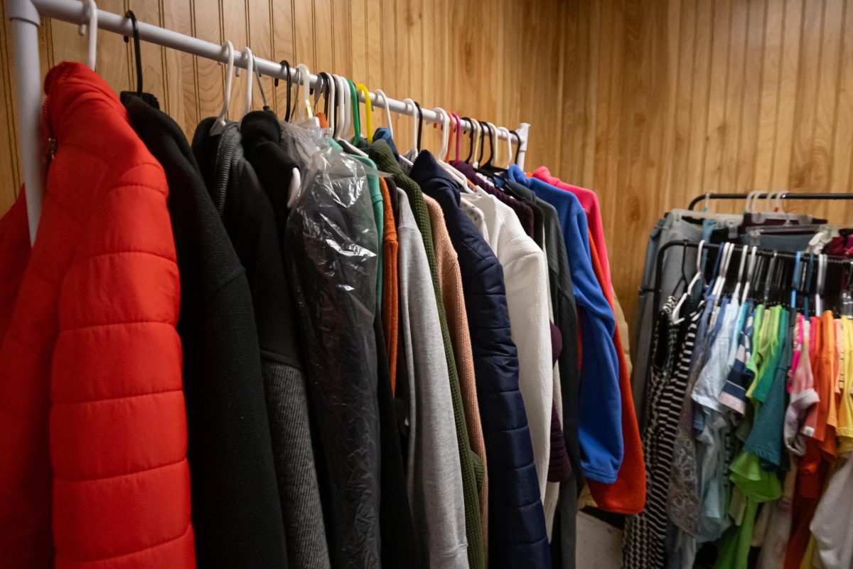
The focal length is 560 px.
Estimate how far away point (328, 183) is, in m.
0.644
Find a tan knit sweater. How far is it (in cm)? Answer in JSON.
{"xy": [459, 341], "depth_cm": 78.1}
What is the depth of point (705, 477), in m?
1.397
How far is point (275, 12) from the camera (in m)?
1.155
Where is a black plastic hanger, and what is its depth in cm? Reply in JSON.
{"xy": [136, 50], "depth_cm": 66.3}
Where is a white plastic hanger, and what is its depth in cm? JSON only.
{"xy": [227, 92], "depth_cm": 71.3}
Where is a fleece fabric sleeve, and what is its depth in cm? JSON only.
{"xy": [593, 345], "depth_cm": 101.1}
